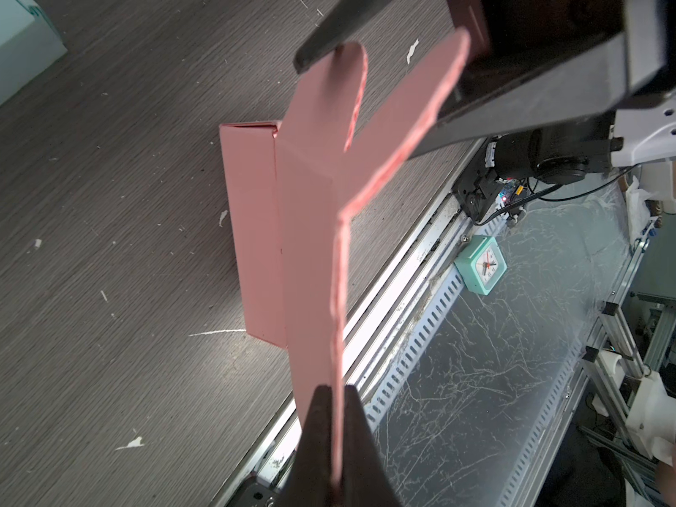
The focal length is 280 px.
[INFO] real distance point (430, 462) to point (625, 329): 21.9 inches.
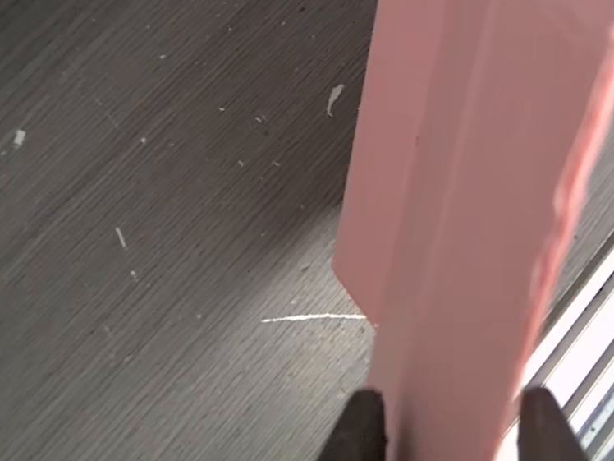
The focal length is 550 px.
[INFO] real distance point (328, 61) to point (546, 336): 7.8 inches.
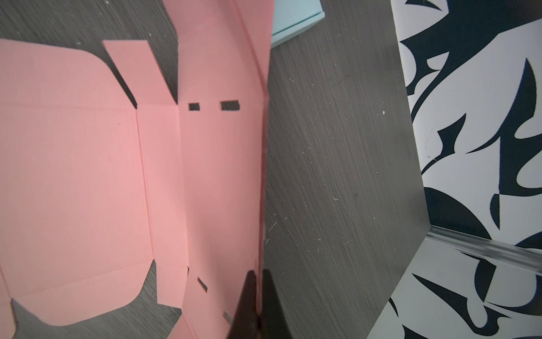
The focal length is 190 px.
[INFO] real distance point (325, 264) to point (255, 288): 12.1 inches.
